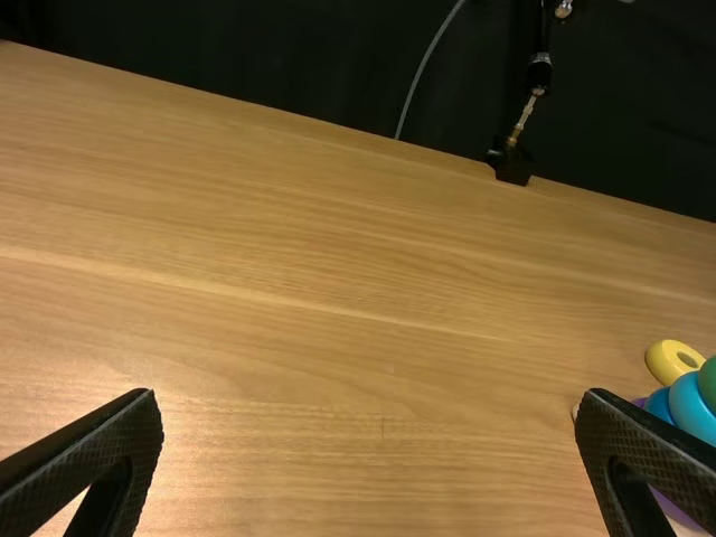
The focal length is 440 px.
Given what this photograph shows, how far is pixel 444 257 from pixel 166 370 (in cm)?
25.7

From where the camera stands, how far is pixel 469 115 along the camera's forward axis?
65.3 cm

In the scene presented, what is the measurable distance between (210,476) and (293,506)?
1.65 inches

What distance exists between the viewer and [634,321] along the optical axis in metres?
0.412

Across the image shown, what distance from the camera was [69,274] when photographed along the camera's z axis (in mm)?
276

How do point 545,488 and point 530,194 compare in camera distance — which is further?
point 530,194

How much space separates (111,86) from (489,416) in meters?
0.522

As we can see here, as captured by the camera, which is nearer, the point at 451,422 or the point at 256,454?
the point at 256,454

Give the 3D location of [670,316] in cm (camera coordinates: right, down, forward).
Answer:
(31.2, 5.0, 43.8)

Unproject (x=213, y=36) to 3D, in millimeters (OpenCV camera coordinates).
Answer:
(-201, -311, 586)

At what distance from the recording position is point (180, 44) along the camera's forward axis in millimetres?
591

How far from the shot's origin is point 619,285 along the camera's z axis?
455mm

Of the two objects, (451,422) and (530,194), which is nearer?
(451,422)

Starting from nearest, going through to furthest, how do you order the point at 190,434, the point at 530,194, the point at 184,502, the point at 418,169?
the point at 184,502 → the point at 190,434 → the point at 418,169 → the point at 530,194

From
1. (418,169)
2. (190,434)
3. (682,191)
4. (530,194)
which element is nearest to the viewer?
(190,434)

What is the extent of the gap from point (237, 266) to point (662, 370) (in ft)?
1.134

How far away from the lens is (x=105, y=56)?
1.970 ft

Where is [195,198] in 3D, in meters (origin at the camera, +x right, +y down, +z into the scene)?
(-0.143, -0.058, 0.374)

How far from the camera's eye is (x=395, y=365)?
29.2 centimetres

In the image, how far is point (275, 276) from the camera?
12.85 inches

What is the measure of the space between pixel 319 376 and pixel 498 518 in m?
0.125

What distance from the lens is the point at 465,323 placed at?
1.126 ft

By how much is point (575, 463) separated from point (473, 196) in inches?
13.04
